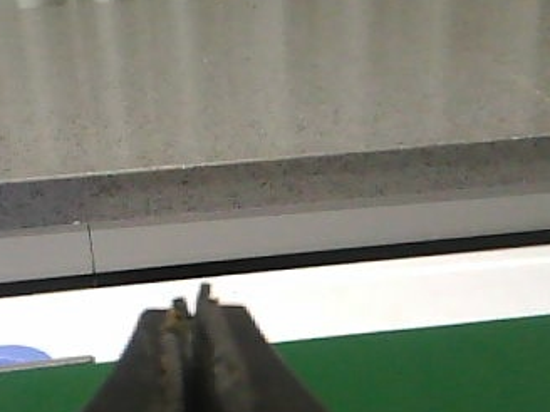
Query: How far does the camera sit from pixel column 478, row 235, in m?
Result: Approximately 0.663m.
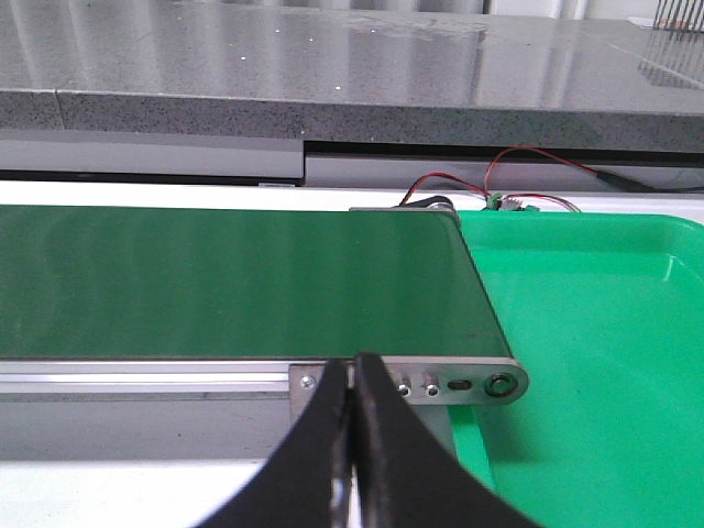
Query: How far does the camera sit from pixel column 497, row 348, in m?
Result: Approximately 0.267m.
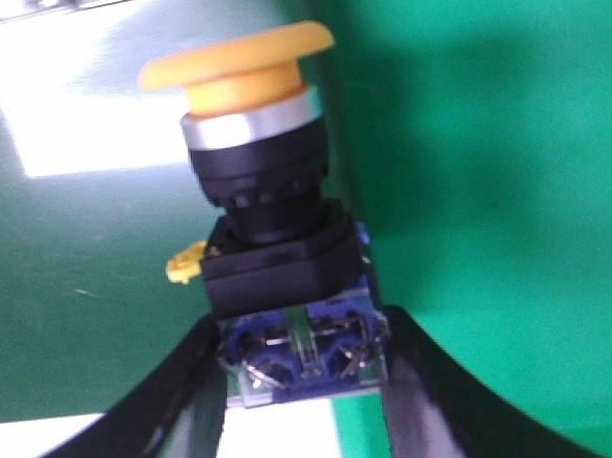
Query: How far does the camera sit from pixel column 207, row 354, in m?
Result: Approximately 0.094m.
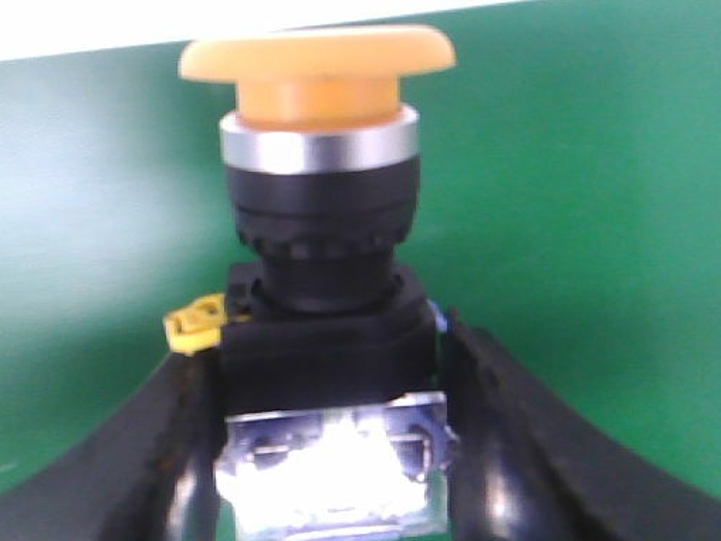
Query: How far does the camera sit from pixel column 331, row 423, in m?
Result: Approximately 0.113m.
